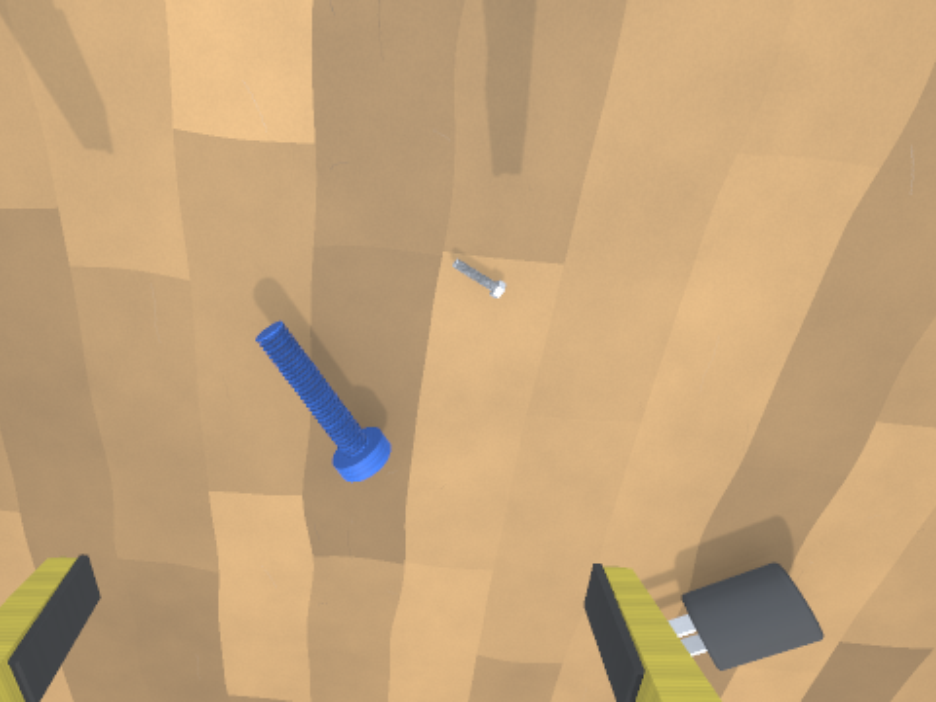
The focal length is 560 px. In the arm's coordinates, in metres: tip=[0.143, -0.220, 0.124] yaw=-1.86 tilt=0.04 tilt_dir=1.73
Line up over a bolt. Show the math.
Bolt: at (324, 404)
Spot straight below the gripper: (374, 379)
Error right in the picture ≈ -0.014 m
Error up in the picture ≈ -0.002 m
Picture right, in the arm's axes = (cos(yaw), sin(yaw)) = (cos(-1.86), sin(-1.86)) = (-0.285, -0.958)
Picture up, in the arm's axes = (-sin(yaw), cos(yaw)) = (0.958, -0.285)
Move = error right × picture right + error up × picture up = -0.014 × (-0.285, -0.958) + (-0.002) × (0.958, -0.285) = (0.002, 0.014) m
Goal = tip + move = (0.143, -0.220) + (0.002, 0.014) = (0.145, -0.206) m
Length of the move = √(0.002² + 0.014²) = 0.014 m
Lined up to begin with (within 0.02 m)? 0.014 < 0.02, so yes
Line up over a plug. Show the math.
Plug: at (747, 617)
Spot straight below the gripper: (374, 379)
Error right in the picture ≈ 0.132 m
Error up in the picture ≈ -0.079 m
Picture right, in the arm's axes = (cos(yaw), sin(yaw)) = (cos(-1.86), sin(-1.86)) = (-0.285, -0.958)
Picture up, in the arm's axes = (-sin(yaw), cos(yaw)) = (0.958, -0.285)
Move = error right × picture right + error up × picture up = 0.132 × (-0.285, -0.958) + (-0.079) × (0.958, -0.285) = (-0.113, -0.104) m
Goal = tip + move = (0.143, -0.220) + (-0.113, -0.104) = (0.030, -0.324) m
Length of the move = √((-0.113)² + (-0.104)²) = 0.154 m
Lined up to begin with (within 0.02 m)? 0.154 ≥ 0.02, so no
